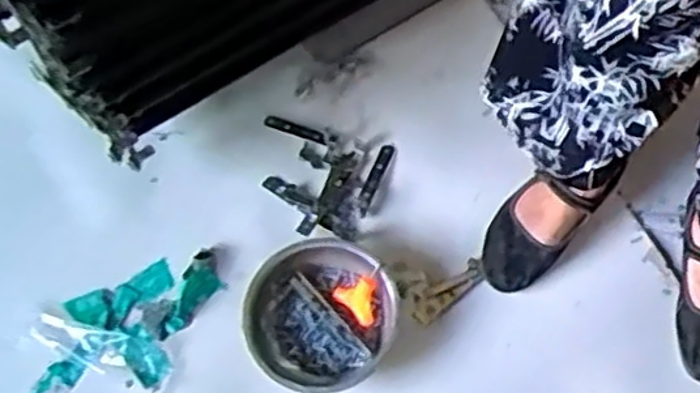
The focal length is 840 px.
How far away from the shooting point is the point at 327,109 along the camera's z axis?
1.24m

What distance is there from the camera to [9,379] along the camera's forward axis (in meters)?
1.04

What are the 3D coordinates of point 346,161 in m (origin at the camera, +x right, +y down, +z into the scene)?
(-0.004, -0.048, 1.149)

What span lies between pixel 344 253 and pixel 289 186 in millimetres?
137

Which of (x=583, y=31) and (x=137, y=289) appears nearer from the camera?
(x=583, y=31)

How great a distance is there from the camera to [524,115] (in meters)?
1.02

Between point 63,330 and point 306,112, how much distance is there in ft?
1.40

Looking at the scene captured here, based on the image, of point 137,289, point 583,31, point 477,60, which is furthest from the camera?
point 477,60

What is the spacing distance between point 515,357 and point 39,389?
22.49 inches

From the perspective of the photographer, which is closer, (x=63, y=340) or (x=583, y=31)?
(x=583, y=31)

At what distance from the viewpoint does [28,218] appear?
128.4cm

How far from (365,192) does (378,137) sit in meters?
0.09

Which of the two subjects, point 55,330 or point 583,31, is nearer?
point 583,31

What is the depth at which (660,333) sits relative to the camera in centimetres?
102.4

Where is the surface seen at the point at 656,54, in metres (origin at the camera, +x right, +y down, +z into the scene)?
(0.280, -0.131, 0.747)

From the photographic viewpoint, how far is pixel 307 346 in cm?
104.4

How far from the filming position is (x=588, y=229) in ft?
3.53

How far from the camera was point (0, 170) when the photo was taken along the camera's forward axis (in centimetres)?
124.7

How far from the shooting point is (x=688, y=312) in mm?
1017

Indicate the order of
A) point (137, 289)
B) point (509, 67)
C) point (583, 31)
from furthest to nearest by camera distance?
point (137, 289) > point (509, 67) > point (583, 31)

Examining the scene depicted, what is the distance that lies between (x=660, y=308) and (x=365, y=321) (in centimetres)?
37.4

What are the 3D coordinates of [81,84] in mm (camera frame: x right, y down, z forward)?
(-264, -111, 864)

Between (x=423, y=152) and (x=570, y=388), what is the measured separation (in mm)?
377
